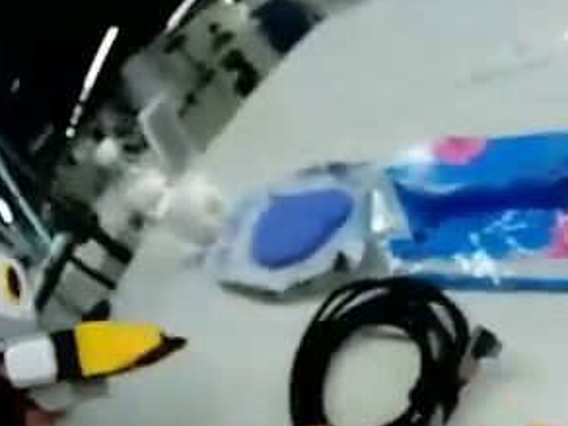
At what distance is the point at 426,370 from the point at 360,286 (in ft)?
0.244

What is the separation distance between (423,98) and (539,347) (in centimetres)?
27.2

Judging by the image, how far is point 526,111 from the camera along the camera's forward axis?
9.48 inches

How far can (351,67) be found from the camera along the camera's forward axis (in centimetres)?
57.6

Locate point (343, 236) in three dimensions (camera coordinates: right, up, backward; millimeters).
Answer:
(41, -16, -281)

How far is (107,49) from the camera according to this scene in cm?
441.5

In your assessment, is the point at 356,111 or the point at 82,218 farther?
the point at 82,218

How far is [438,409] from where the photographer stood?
0.147 metres

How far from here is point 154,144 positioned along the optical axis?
1464 mm

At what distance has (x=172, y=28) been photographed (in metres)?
4.467

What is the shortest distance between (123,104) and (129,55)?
23.01 inches

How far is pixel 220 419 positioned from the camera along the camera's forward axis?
0.268 metres

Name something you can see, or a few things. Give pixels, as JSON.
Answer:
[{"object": "coiled cable", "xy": [376, 351]}]

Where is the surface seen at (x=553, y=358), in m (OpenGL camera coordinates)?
(0.106, -0.060, -0.132)

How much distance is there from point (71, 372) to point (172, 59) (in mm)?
5048

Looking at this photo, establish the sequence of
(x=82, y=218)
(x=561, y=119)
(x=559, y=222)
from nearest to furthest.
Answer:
(x=559, y=222) < (x=561, y=119) < (x=82, y=218)

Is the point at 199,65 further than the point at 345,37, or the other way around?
the point at 199,65

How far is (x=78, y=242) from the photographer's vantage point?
81.9 cm
